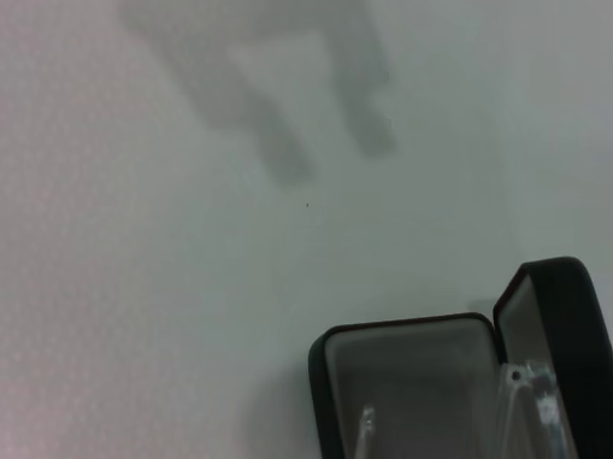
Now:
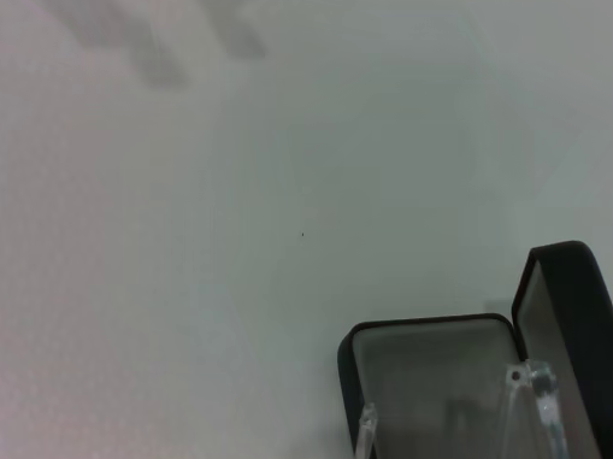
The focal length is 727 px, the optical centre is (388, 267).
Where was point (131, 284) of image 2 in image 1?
[128, 244]
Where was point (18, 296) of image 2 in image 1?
[8, 245]
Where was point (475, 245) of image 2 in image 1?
[489, 237]
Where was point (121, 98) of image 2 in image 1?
[135, 41]
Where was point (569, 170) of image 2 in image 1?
[594, 167]
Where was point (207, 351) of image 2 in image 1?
[201, 322]
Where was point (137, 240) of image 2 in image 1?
[139, 197]
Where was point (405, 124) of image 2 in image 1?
[430, 101]
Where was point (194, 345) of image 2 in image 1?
[188, 314]
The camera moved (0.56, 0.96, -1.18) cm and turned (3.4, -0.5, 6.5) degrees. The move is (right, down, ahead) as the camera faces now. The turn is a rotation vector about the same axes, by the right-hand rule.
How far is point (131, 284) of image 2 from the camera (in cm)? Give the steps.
In image 1: (128, 244)
Lens distortion: small
Corrected for the turn = (128, 244) rotated by (-3.4, 0.5, -6.5) degrees = (136, 316)
Shift in y = 316 − 284 = 32 px
Pixels from centre = 316 − 267 = 49 px
Depth = (focal length × move down − pixels from centre × move ahead) ÷ shift = (727 × 0.96 − 49 × (-1.18)) ÷ 32 = (697.92 − (-57.82)) ÷ 32 = 755.74 ÷ 32 = 23.6 cm
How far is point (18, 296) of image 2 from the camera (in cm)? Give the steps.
In image 1: (8, 245)
Lens distortion: small
Corrected for the turn = (8, 245) rotated by (-3.4, 0.5, -6.5) degrees = (18, 331)
Shift in y = 331 − 296 = 35 px
Pixels from centre = 331 − 267 = 64 px
Depth = (focal length × move down − pixels from centre × move ahead) ÷ shift = (727 × 0.96 − 64 × (-1.18)) ÷ 35 = (697.92 − (-75.52)) ÷ 35 = 773.44 ÷ 35 = 22.1 cm
